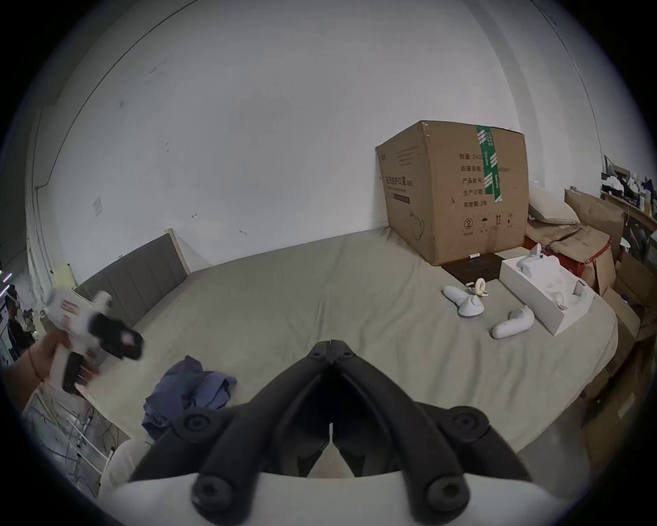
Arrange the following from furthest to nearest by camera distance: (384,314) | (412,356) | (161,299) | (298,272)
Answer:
(161,299), (298,272), (384,314), (412,356)

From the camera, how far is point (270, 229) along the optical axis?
1180mm

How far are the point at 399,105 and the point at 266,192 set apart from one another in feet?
3.215

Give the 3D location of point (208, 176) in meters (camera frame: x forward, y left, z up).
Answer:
(1.020, 0.771, 0.559)

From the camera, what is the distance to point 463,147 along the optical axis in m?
0.457

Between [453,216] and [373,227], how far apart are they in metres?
0.650

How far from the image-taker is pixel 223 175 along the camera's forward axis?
3.362 ft

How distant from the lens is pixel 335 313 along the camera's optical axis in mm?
519

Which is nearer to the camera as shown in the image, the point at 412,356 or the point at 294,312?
the point at 412,356

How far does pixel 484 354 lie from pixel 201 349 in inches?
28.71

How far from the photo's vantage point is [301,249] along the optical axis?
111.2cm

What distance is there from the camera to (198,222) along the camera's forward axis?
113.8 cm

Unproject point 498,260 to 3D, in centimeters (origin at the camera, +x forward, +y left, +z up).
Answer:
(54.6, -63.9, 1.0)

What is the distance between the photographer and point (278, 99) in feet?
2.788

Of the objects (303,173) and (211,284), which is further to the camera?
(303,173)

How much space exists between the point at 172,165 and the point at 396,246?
1.532m

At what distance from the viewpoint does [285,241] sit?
121.4cm

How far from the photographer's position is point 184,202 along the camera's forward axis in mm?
1076

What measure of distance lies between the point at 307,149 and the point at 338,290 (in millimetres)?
837

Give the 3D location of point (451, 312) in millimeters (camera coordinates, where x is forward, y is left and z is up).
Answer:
(416, -309, -124)

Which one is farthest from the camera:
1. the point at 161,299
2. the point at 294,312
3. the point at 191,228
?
the point at 191,228

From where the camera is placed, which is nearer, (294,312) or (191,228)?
(294,312)

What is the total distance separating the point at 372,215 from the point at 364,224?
0.074 meters
